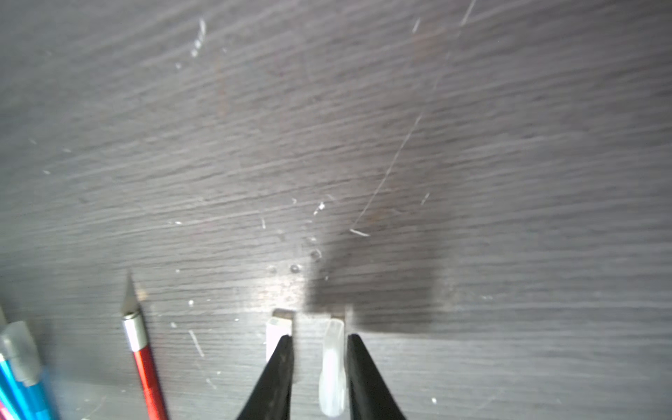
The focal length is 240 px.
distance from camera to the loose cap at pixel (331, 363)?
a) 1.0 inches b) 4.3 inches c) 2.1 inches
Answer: b
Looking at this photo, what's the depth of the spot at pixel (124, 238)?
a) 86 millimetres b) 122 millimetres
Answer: b
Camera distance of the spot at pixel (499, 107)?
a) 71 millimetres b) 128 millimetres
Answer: a
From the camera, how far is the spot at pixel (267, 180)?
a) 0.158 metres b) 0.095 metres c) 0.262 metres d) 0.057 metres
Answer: b
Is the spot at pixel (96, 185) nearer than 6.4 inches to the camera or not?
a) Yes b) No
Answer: a
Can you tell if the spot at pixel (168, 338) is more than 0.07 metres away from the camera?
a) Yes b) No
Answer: a
